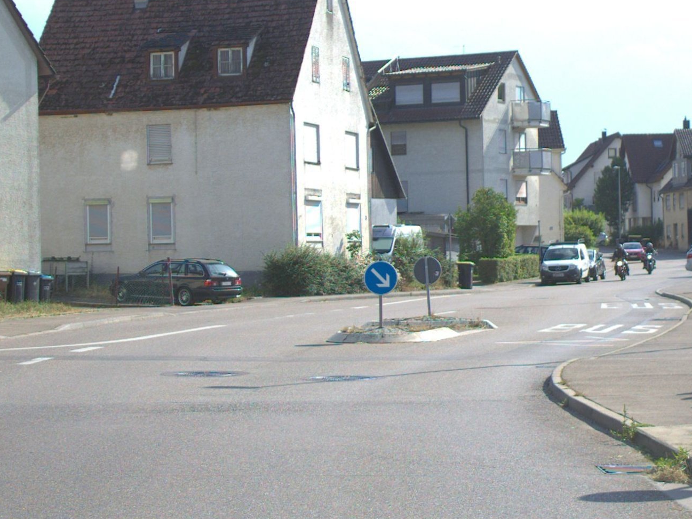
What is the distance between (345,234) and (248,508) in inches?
2235

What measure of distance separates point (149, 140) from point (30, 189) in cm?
1379

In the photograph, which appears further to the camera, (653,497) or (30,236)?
(30,236)

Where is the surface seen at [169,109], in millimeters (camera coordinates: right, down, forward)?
(-6192, -5243, 64353)

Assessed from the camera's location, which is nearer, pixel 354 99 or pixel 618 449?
pixel 618 449

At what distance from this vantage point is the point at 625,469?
12353mm

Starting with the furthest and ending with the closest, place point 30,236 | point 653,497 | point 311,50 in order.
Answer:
point 311,50 → point 30,236 → point 653,497

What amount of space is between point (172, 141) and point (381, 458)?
52.4 metres

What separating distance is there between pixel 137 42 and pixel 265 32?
5.34 m

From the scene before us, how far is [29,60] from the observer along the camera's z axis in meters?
51.1

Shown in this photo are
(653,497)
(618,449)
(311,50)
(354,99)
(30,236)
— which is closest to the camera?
(653,497)

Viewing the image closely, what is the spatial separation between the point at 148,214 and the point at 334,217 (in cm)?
667

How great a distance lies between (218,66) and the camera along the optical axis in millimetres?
64439

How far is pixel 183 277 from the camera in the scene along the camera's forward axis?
5219 centimetres

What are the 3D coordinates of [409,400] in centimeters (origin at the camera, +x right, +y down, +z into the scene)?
(63, 139, 1815)

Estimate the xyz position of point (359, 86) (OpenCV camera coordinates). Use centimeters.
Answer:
(51, -650, 6904)

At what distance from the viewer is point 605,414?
1639 cm

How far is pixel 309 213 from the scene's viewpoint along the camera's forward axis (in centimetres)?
6293

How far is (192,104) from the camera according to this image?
64.1m

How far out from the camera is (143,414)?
1655 centimetres

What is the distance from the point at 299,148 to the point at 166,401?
45092mm

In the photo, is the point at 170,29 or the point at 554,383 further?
the point at 170,29

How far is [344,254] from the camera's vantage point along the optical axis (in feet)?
202
